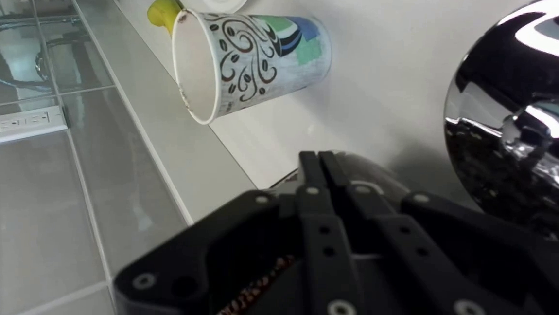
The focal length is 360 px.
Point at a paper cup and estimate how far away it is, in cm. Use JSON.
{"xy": [249, 58], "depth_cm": 25.0}
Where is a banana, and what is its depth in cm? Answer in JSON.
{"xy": [162, 12], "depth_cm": 56.0}
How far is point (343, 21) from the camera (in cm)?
28.0
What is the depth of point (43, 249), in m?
0.39
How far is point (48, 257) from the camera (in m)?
0.38
